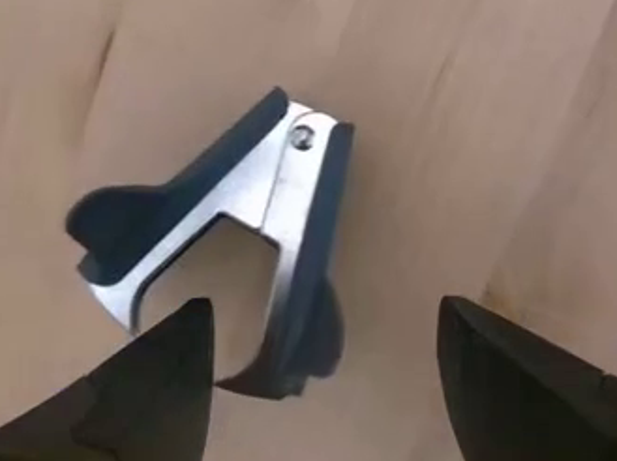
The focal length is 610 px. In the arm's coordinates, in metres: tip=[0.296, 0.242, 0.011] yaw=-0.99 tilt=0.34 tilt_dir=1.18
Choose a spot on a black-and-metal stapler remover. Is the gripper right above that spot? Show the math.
Black-and-metal stapler remover: pixel (293, 201)
Spot straight below the gripper: (337, 319)
Error right in the picture ≈ -0.007 m
Error up in the picture ≈ 0.022 m
Picture right, in the arm's axes = (cos(yaw), sin(yaw)) = (cos(-0.99), sin(-0.99)) = (0.549, -0.836)
Picture up, in the arm's axes = (-sin(yaw), cos(yaw)) = (0.836, 0.549)
Move = error right * picture right + error up * picture up = -0.007 * (0.549, -0.836) + 0.022 * (0.836, 0.549) = (0.015, 0.018) m
Target = tip + move = (0.296, 0.242) + (0.015, 0.018) = (0.311, 0.260) m
Length of the move = sqrt(0.015^2 + 0.018^2) = 0.023 m
Lined up (within 0.02 m)? 0.023 >= 0.02, so no
